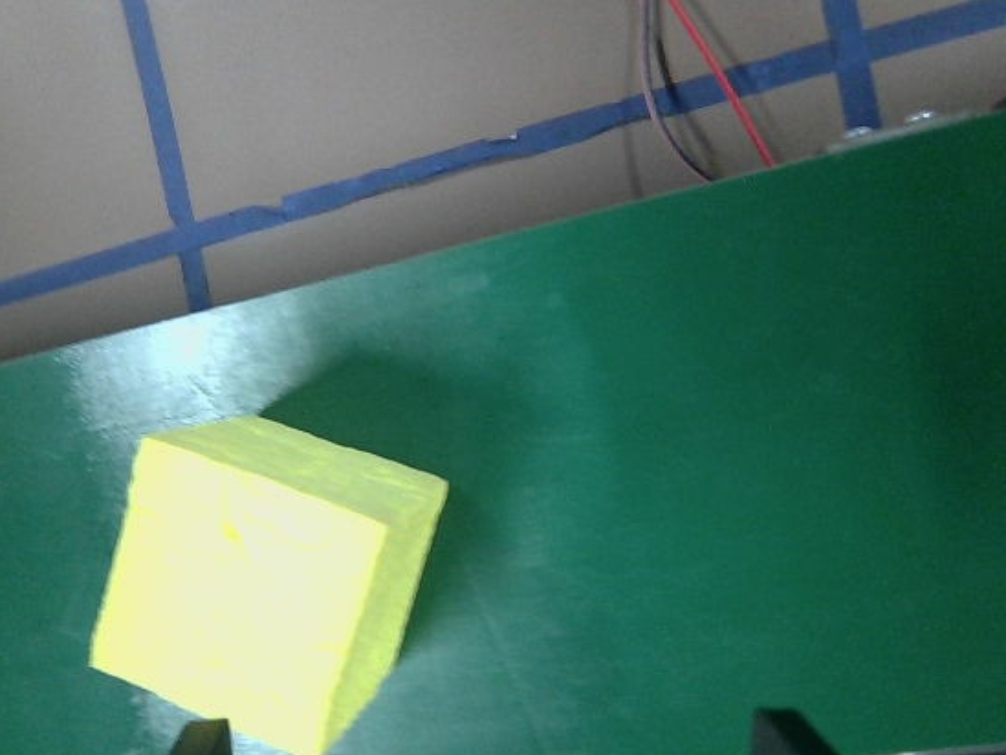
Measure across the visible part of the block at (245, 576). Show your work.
True span: about 8.0 cm
Opposite edges: (120, 535), (405, 630)
Span in the image = sqrt((405 - 120)^2 + (630 - 535)^2) = 300 px
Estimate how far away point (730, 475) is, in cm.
21.9
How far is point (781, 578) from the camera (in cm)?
21.7
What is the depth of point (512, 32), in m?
0.288
